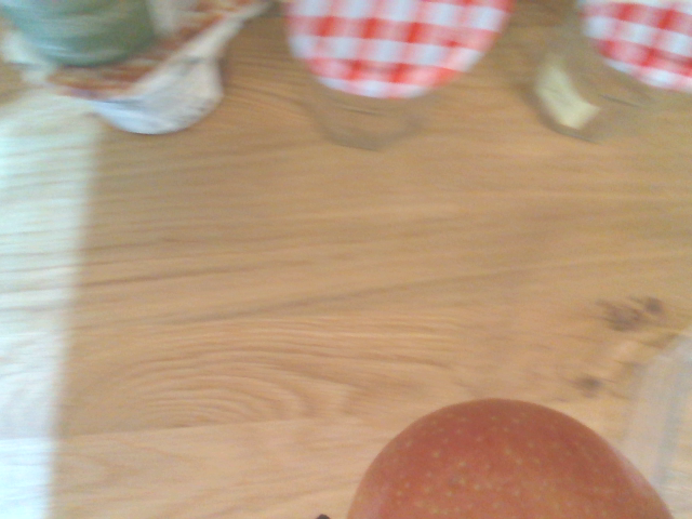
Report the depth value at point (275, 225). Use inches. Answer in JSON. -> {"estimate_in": 13.4}
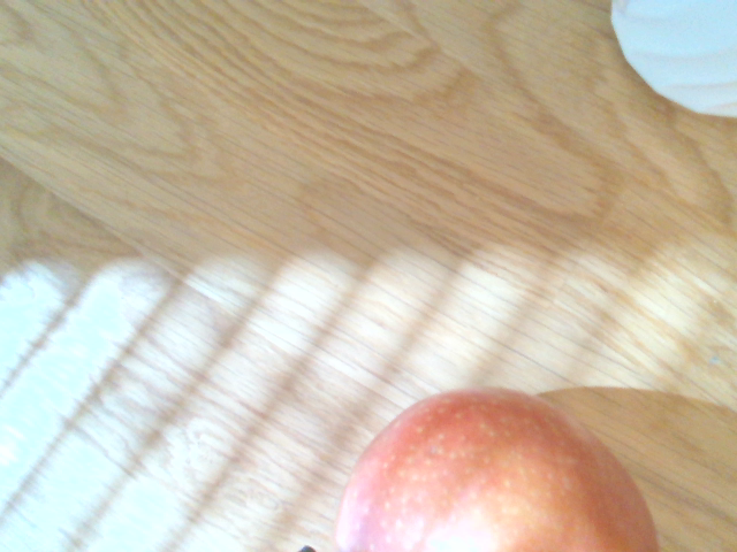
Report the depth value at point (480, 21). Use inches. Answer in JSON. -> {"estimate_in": 9.5}
